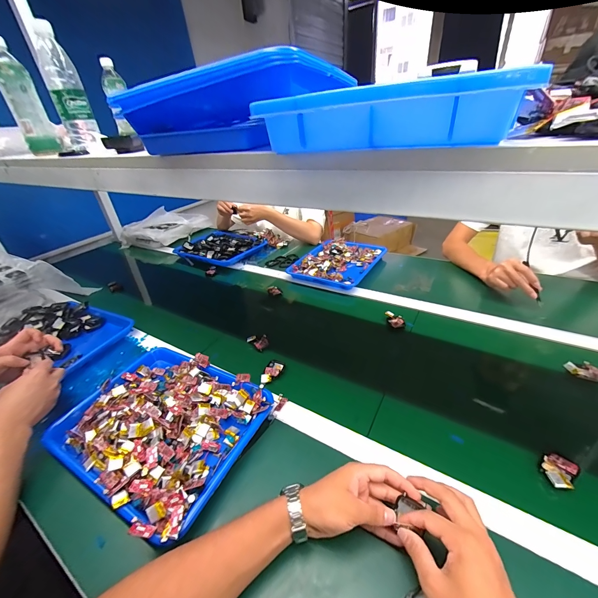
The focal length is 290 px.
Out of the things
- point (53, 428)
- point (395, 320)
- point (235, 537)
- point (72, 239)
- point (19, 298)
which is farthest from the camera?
point (72, 239)

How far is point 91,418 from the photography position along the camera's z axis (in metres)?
0.492

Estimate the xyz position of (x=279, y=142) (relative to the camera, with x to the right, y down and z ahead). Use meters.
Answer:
(-0.019, -0.148, 0.272)

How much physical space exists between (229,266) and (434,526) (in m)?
0.870

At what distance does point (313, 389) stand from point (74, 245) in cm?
179.0

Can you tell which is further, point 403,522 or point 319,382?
point 319,382

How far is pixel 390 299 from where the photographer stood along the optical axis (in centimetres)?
76.7

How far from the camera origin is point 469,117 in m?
0.207

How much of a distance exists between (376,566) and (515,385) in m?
0.917

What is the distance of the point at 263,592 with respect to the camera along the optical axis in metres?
0.317

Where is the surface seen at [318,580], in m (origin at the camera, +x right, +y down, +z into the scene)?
(0.022, 0.321, 0.327)

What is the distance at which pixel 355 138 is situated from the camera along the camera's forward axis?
24.5 cm

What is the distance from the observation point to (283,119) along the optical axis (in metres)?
0.250

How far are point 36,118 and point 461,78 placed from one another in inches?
33.59

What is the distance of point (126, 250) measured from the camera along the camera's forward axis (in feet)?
4.337

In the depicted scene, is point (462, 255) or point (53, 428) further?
point (462, 255)

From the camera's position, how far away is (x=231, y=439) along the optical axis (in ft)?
1.511

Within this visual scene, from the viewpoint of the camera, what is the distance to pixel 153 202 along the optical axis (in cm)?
131.3

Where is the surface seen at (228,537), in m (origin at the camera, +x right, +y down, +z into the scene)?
(-0.078, 0.262, 0.316)

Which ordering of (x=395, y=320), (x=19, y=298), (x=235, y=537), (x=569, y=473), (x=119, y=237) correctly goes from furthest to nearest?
(x=119, y=237), (x=19, y=298), (x=395, y=320), (x=569, y=473), (x=235, y=537)

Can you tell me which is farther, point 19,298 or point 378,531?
point 19,298

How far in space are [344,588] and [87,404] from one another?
50.4cm

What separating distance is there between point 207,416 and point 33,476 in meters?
0.284
